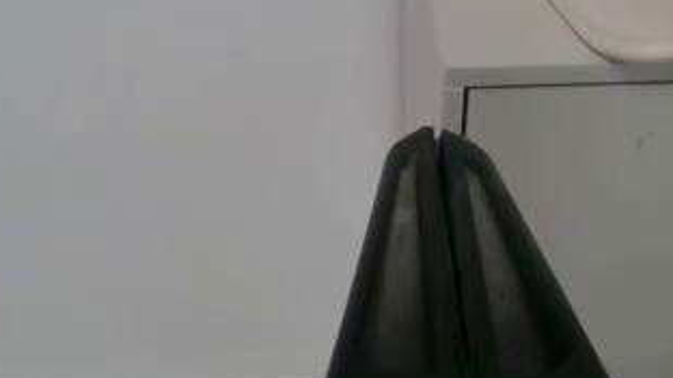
Q1. How far off is the spot at pixel [100, 236] from the spot at pixel [210, 309] in millimeters? Roughly is fine. Answer in JSON.
A1. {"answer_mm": 164}

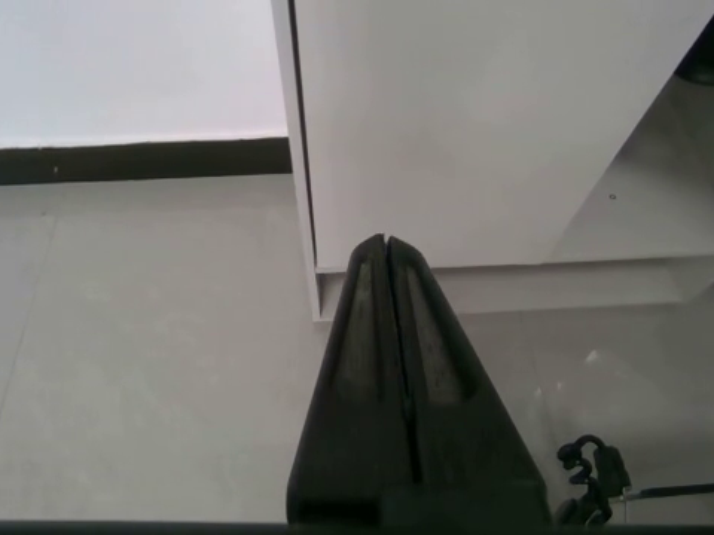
Q2. How far off is the spot at pixel [277, 385] from the spot at pixel [448, 85] in millimeters? Roughly is fine. Answer in JSON.
A2. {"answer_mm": 418}

